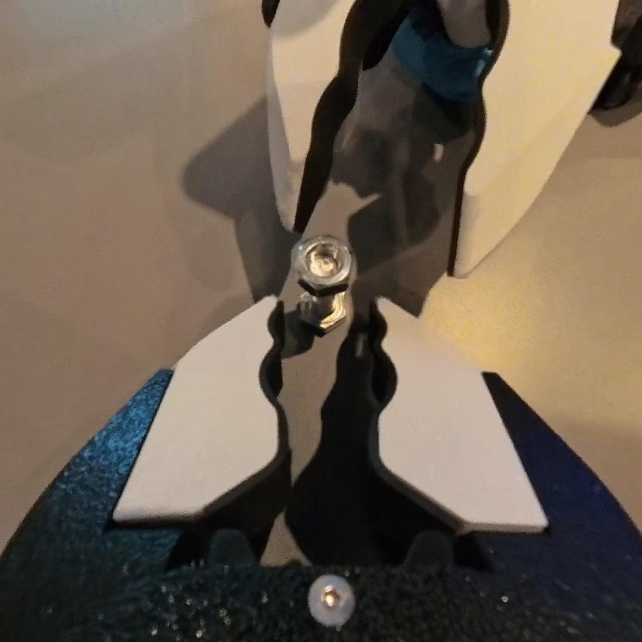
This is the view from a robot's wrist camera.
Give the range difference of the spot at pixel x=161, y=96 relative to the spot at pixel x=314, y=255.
3.0 in

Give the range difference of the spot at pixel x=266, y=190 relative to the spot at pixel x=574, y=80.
3.4 in

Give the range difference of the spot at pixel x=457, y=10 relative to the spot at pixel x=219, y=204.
-1.6 in

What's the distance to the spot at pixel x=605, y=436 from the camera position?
5.4 in

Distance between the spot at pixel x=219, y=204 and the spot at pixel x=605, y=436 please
6.9 in

